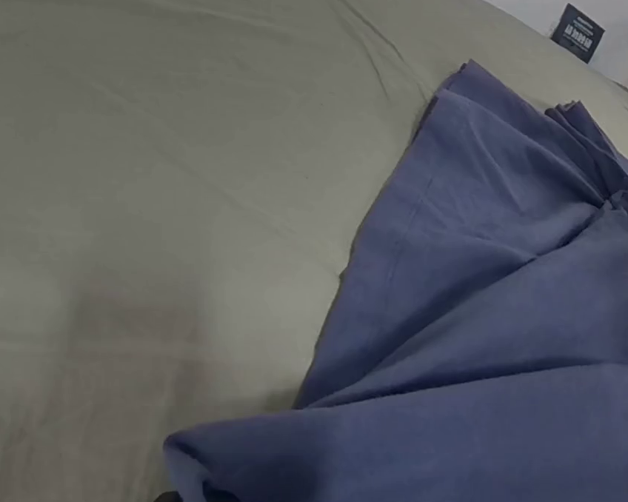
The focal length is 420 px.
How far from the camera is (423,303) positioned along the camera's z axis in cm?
20.5

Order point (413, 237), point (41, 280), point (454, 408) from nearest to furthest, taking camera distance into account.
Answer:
point (41, 280)
point (454, 408)
point (413, 237)

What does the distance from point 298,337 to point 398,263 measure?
0.242 feet

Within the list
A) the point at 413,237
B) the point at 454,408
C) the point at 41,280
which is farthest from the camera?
the point at 413,237

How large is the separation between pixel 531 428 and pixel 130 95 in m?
0.26

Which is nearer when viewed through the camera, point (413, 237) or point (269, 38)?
point (413, 237)

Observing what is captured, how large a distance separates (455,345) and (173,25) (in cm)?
27.0

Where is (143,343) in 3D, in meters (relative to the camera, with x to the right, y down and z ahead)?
(-0.057, 0.031, 0.131)

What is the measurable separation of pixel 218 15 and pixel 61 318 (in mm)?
270

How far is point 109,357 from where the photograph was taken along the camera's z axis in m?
0.12

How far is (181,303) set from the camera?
0.14 m

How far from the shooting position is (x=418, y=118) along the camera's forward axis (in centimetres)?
28.4

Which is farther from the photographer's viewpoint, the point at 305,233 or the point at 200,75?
the point at 200,75

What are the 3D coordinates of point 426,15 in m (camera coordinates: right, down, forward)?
(0.159, -0.300, 0.492)

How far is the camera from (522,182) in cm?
30.4

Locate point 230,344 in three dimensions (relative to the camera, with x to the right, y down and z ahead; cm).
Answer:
(-2.9, 3.3, 14.3)

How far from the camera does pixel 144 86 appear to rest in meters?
0.21

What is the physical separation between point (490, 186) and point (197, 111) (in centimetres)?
19.8

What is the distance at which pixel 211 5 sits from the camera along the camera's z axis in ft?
1.00

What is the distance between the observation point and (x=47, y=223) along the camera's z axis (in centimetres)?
14.2

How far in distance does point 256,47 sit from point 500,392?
25.6 cm

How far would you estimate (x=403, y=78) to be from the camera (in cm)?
31.9
